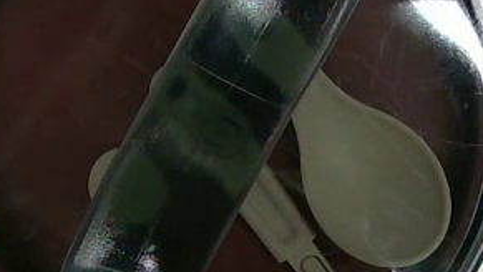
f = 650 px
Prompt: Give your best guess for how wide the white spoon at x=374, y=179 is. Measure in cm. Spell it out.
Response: four centimetres

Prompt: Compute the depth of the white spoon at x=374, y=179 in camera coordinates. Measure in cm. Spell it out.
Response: sixteen centimetres

